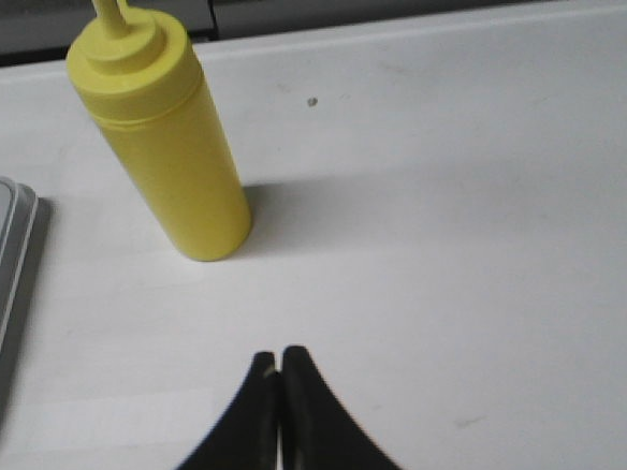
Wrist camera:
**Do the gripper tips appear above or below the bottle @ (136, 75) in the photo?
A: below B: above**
A

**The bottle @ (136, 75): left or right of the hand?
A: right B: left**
B

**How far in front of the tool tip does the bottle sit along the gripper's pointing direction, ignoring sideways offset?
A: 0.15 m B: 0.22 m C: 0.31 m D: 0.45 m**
A

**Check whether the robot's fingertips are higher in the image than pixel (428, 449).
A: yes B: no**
A

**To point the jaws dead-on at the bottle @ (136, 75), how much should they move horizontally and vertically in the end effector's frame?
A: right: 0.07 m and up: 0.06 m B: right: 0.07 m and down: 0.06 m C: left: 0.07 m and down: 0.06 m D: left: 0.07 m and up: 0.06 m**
D

